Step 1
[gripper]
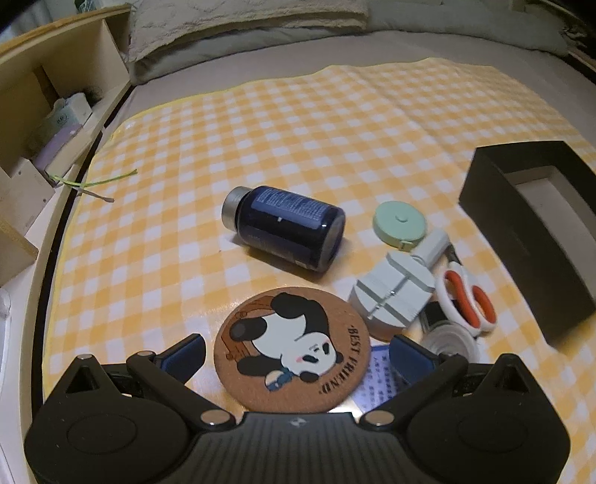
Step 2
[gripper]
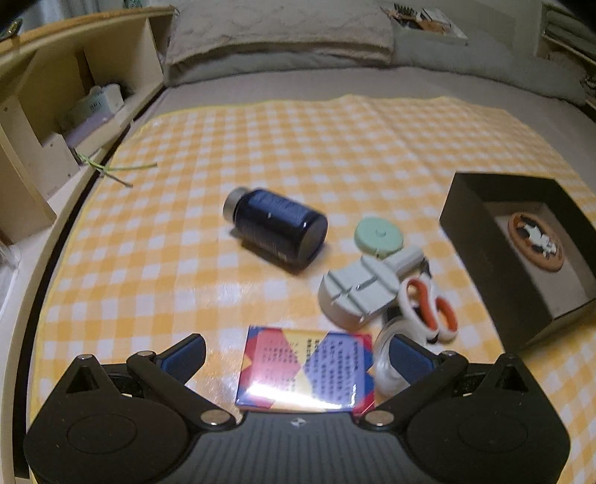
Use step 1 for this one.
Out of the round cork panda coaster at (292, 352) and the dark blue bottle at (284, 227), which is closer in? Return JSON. {"answer": "round cork panda coaster"}
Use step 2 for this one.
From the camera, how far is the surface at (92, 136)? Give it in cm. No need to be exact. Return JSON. {"answer_cm": 36}
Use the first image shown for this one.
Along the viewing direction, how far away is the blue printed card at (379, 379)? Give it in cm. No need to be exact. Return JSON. {"answer_cm": 15}
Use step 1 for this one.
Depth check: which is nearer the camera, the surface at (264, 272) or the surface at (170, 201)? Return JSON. {"answer": "surface at (264, 272)"}
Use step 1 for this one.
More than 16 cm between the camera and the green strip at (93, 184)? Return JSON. {"answer": true}
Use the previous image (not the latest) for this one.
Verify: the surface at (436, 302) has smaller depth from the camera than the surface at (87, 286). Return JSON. {"answer": true}
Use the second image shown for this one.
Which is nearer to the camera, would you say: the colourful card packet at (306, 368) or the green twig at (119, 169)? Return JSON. {"answer": "colourful card packet"}
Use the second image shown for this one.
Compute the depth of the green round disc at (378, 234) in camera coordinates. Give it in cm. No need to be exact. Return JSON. {"answer_cm": 27}
